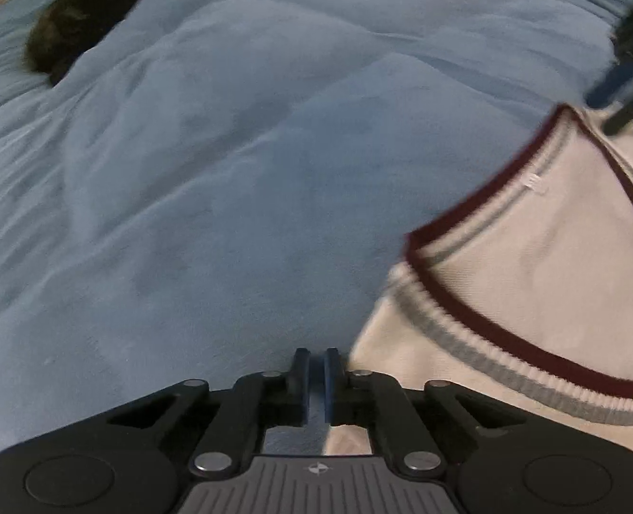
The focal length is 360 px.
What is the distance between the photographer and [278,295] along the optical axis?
0.618 feet

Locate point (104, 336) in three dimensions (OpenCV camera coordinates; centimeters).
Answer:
(-13.1, 4.7, 18.7)

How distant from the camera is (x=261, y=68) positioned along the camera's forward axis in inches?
11.28

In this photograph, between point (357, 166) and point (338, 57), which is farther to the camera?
point (338, 57)

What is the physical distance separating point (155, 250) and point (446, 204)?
18.3cm

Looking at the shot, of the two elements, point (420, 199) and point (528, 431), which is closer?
point (528, 431)

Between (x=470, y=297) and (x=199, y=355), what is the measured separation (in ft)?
0.474

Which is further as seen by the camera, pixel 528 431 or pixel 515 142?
pixel 515 142

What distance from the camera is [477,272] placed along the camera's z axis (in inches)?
6.80

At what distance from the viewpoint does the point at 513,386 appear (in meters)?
0.138

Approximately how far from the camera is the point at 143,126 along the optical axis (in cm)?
28.4

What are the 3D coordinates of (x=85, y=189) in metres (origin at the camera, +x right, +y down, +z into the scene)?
(-0.202, -0.062, 0.260)

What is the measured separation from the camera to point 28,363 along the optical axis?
0.174m

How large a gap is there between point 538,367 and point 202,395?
14.7cm

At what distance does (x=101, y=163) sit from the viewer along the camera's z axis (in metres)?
0.272

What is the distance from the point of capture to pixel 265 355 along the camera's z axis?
0.570 ft

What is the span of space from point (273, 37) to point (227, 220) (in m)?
0.219

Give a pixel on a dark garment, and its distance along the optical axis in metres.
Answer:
(76, 29), 0.435 metres
